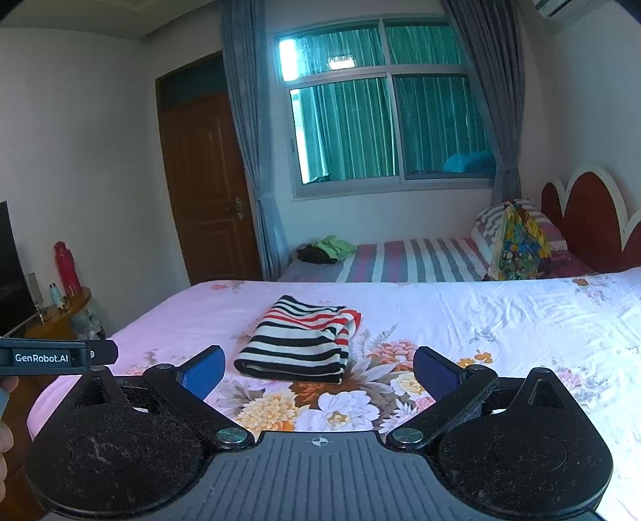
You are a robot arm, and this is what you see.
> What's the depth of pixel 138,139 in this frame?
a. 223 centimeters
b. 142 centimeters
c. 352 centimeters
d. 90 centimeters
a. 223 centimeters
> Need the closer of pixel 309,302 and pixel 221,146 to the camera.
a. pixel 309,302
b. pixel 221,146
a. pixel 309,302
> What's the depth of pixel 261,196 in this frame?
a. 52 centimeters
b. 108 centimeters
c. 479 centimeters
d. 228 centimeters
d. 228 centimeters
